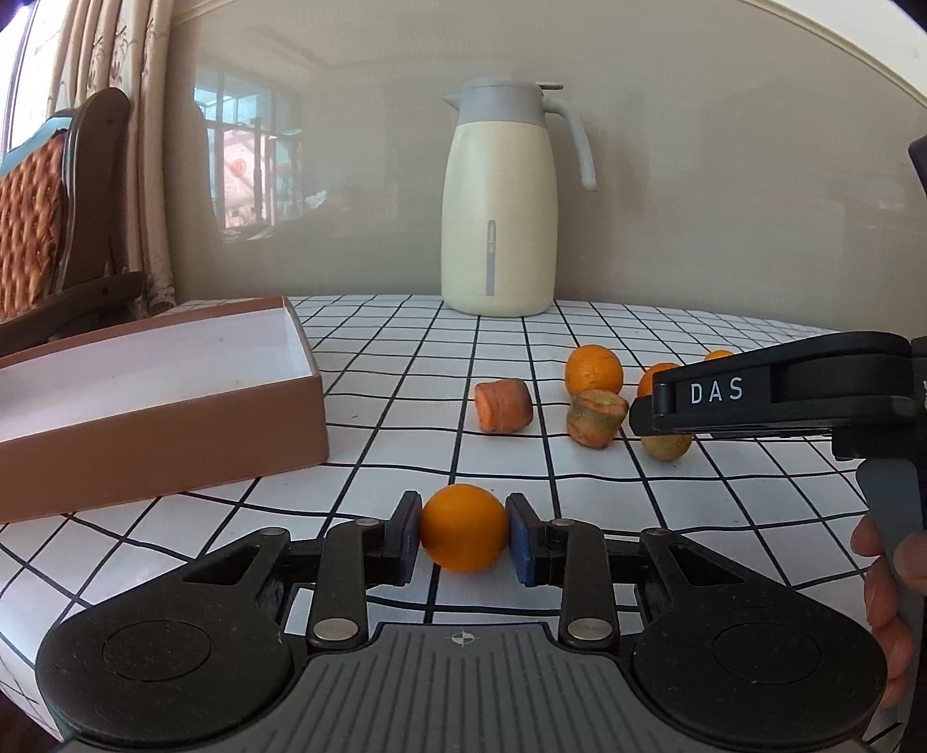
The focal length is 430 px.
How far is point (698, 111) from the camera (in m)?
0.444
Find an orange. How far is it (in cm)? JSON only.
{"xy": [464, 536], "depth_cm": 12.5}
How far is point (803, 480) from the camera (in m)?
0.187
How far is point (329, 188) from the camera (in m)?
0.543
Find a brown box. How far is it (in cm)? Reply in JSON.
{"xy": [174, 439], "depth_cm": 16.5}
